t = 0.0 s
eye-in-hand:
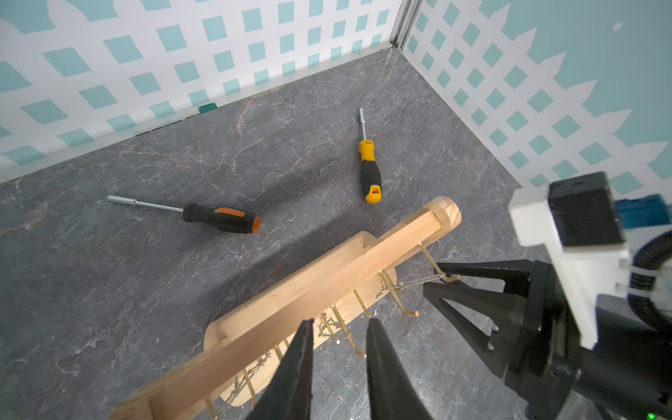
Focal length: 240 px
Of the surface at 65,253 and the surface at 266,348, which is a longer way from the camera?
surface at 65,253
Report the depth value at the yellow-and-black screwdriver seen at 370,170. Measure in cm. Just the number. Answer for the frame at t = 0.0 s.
38.4
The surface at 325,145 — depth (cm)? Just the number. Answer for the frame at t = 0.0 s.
42.0
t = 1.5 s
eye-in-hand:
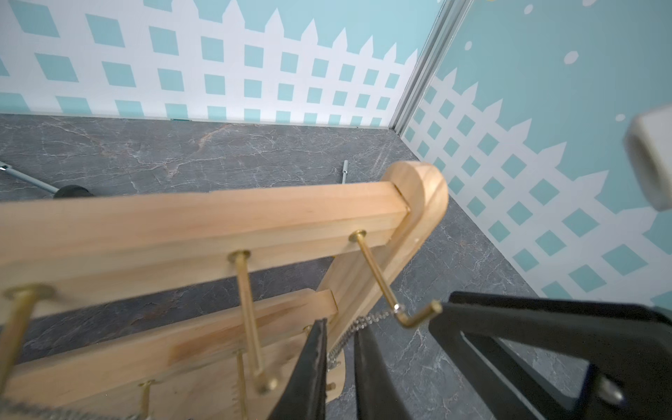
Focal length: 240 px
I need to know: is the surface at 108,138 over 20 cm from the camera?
Yes.
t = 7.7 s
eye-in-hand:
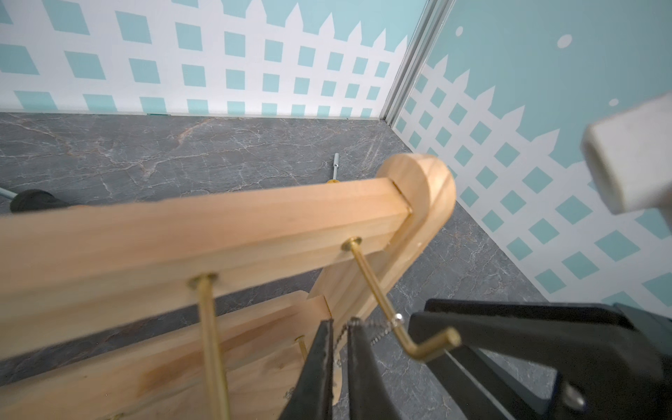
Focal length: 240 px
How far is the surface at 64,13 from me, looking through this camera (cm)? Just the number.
26.8
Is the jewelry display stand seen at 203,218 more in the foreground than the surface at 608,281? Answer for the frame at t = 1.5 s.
Yes.
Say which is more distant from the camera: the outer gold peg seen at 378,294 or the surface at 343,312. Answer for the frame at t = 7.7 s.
surface at 343,312
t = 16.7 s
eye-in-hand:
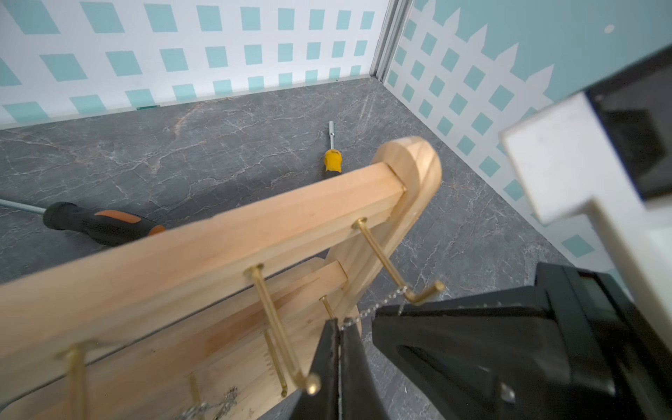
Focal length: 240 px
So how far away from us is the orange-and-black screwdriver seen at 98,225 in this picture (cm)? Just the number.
20.8
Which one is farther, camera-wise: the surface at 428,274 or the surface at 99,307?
surface at 428,274
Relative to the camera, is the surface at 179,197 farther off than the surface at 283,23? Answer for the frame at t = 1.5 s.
No.
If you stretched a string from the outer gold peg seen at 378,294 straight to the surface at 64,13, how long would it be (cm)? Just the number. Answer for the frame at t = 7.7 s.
44.4
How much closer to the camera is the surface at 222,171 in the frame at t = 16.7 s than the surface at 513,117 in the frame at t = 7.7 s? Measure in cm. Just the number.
8.9
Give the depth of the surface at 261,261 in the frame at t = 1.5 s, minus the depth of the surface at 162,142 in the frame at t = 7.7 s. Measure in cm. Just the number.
-23.8
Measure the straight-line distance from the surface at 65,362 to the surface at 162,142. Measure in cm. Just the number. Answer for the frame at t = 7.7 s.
23.7
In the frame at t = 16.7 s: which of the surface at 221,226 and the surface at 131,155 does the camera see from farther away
surface at 131,155
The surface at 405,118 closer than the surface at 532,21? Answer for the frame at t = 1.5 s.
No.
